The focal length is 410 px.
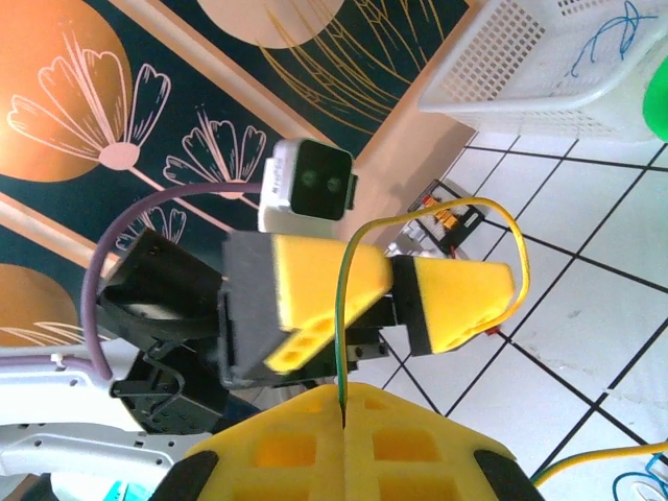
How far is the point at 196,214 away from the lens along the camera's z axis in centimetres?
66.0

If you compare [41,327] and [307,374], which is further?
[41,327]

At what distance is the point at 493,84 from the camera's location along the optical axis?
0.62 m

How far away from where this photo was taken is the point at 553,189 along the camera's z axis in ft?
1.47

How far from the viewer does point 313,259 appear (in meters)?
0.14

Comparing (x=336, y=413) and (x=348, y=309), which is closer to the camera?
(x=336, y=413)

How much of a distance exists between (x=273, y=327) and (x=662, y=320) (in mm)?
301

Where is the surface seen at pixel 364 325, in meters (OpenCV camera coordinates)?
(0.018, 0.040, 0.233)

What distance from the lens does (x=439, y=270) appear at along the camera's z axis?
0.23 m

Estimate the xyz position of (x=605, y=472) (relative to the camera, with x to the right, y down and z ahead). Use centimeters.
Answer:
(18.1, 14.5, 27.2)

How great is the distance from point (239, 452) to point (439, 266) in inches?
7.09

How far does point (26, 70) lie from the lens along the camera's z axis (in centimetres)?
54.7

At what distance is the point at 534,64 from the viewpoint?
605 millimetres

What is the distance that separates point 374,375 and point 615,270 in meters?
0.29

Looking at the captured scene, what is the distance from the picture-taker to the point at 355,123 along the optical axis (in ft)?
2.23

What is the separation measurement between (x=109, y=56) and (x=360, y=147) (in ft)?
1.28

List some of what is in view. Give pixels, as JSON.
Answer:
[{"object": "yellow-green cable", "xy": [438, 207]}]

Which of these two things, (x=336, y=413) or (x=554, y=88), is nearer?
(x=336, y=413)
